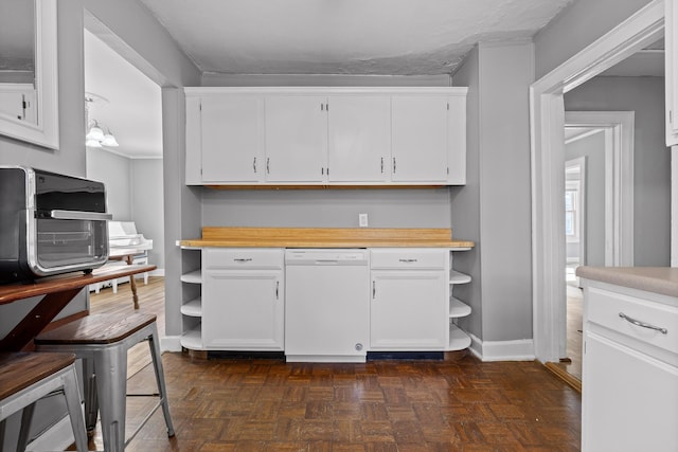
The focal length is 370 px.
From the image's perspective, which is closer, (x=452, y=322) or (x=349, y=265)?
(x=349, y=265)

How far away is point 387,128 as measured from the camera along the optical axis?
292cm

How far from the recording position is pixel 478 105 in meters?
2.71

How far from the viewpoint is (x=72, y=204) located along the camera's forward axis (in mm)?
1301

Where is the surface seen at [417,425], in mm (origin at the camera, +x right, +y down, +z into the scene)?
(398, 1004, 1848)

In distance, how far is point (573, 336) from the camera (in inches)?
124

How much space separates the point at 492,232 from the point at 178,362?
2466 millimetres

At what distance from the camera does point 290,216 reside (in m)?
3.25

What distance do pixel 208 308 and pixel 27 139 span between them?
5.08 ft

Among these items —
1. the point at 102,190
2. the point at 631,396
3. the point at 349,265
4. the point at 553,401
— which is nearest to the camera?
the point at 631,396

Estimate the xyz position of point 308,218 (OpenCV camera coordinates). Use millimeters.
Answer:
(-268, -66, 3252)

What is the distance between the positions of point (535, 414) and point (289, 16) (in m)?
2.75

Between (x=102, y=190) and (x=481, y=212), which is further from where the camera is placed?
(x=481, y=212)

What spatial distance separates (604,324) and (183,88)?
3.00 metres

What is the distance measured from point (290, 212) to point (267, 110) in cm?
88

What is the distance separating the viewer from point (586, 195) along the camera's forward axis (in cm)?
555

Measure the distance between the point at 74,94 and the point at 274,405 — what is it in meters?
1.87

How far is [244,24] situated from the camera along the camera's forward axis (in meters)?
2.45

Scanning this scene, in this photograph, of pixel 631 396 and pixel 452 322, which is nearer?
pixel 631 396

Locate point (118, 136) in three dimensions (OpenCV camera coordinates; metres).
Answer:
(-3.35, -1.37, 5.57)

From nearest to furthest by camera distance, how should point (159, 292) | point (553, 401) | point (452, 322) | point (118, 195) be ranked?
point (553, 401) → point (452, 322) → point (159, 292) → point (118, 195)

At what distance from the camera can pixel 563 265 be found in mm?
2576

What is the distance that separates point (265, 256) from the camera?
2.63 meters
